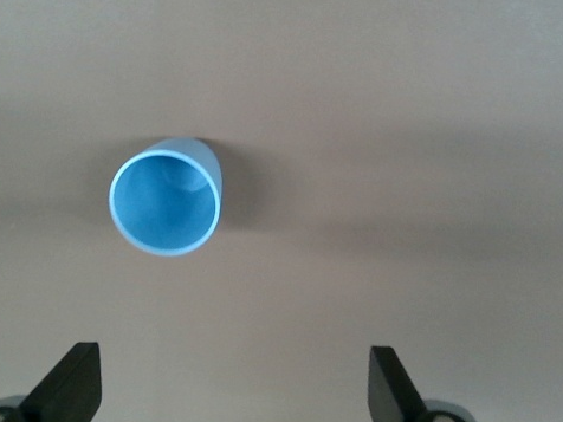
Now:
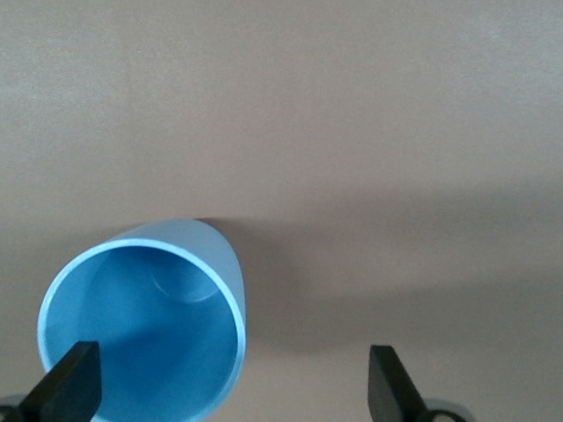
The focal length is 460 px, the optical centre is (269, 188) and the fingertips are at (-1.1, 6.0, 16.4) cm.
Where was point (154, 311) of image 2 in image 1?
[165, 194]
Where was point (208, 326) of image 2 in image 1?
[198, 206]
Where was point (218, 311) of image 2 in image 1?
[205, 198]
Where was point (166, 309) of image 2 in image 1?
[171, 195]
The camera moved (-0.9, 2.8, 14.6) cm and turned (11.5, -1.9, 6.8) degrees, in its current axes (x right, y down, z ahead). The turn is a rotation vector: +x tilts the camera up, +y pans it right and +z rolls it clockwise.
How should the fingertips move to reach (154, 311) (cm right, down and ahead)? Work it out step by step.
Same point in image 1: (165, 194)
Lens distortion: small
With the camera's turn undone = (165, 194) rotated by (-11.5, 1.9, -6.8) degrees = (185, 299)
Disparity in x = 185 − 154 = 31 px
Pixels from centre = 185 − 269 = -84 px
Depth = (focal length × move right − pixels from centre × move ahead) ÷ disparity = (460 × (-0.9) − (-84) × 14.6) ÷ 31 = (-414 − (-1226.4)) ÷ 31 = 812.4 ÷ 31 = 26.2 cm
Right of the camera = (x − centre x) × depth ÷ focal length = (154 − 269) × 26.2 ÷ 460 = -6.5 cm
Down from the camera = (y − centre y) × depth ÷ focal length = (311 − 188) × 26.2 ÷ 460 = 7.0 cm
Offset = (right, down, depth) − fingertips = (-6.5, 7.0, 26.2) − (-1.1, 6.0, 16.4) = (-5.4, 1.0, 9.8) cm
Is that point where the fingertips would close? no
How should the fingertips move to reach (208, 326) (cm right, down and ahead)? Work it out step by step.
Same point in image 1: (198, 206)
Lens distortion: small, but the parallax is too slight for a reliable depth
Estimated depth ≈ 24.9 cm
Right of the camera = (x − centre x) × depth ÷ focal length = (208 − 269) × 24.9 ÷ 460 = -3.3 cm
Down from the camera = (y − centre y) × depth ÷ focal length = (326 − 188) × 24.9 ÷ 460 = 7.5 cm
Offset = (right, down, depth) − fingertips = (-3.3, 7.5, 24.9) − (-1.1, 6.0, 16.4) = (-2.2, 1.5, 8.5) cm
Is that point where the fingertips would close? no
